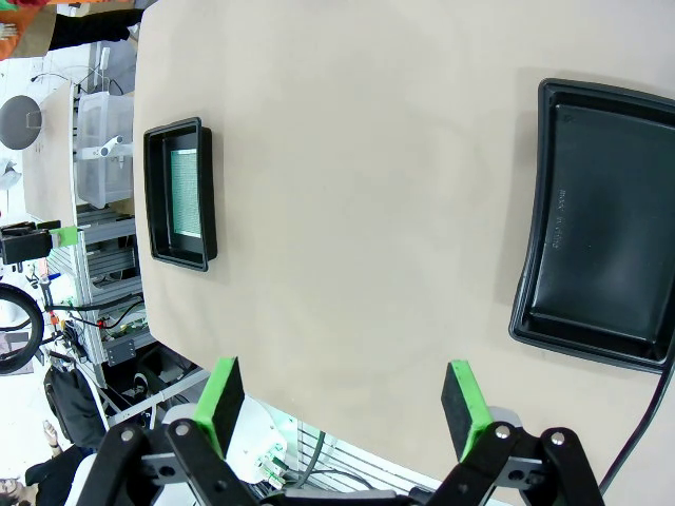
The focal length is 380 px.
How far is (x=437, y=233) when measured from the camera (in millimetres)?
309

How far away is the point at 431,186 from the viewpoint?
302mm

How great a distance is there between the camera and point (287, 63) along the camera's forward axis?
0.351 meters

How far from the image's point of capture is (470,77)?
260mm

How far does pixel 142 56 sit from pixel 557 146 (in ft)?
1.981

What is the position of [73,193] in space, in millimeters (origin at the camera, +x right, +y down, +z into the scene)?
(-980, -259, 1149)

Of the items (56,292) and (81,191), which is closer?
(56,292)

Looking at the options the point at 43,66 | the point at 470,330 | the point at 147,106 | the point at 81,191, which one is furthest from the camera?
the point at 43,66

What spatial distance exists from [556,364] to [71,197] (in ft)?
4.959

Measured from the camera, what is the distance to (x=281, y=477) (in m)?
0.673

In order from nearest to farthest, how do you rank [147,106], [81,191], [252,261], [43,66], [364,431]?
[364,431], [252,261], [147,106], [81,191], [43,66]

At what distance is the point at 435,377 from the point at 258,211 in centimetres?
25.9

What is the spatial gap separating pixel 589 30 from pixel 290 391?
0.492 meters

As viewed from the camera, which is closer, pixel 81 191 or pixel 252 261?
pixel 252 261

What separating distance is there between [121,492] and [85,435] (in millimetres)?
1812

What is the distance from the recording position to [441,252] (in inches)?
12.21

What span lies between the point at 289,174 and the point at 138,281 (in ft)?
4.908

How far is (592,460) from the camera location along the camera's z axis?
0.259m

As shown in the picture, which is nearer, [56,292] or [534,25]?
[534,25]

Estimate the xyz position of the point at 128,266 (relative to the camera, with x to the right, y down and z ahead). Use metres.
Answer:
(-1.226, 0.019, 1.992)

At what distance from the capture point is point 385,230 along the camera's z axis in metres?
0.335

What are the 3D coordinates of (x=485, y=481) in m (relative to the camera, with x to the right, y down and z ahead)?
(0.035, 0.051, 0.072)

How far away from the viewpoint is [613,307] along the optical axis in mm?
235
